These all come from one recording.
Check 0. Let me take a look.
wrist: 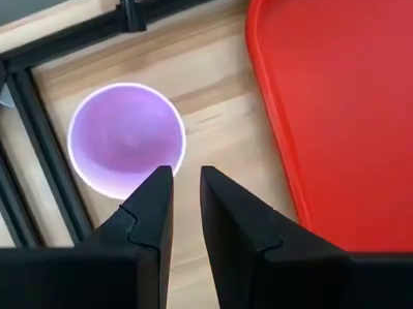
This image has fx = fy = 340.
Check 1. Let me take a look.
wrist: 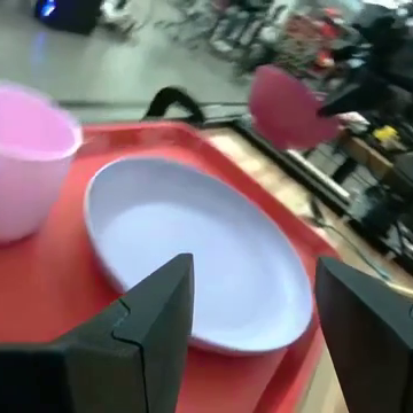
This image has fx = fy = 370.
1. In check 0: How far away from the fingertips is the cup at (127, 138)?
0.223 m.
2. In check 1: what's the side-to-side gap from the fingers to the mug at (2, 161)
Approximately 0.150 m left.
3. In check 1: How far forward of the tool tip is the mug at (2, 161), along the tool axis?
Roughly 0.128 m ahead of the tips.
